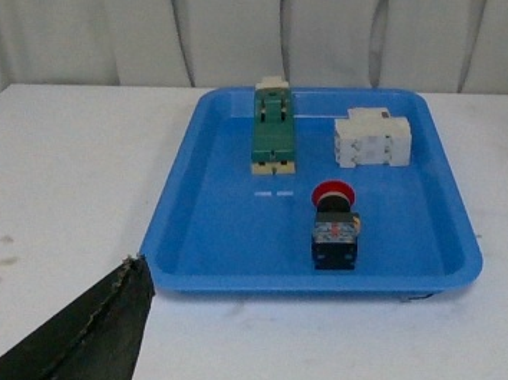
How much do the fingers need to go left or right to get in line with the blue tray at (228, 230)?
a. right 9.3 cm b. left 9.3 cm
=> b
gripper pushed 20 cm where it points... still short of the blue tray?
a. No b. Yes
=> b
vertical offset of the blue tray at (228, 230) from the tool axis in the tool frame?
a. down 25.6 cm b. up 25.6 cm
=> a
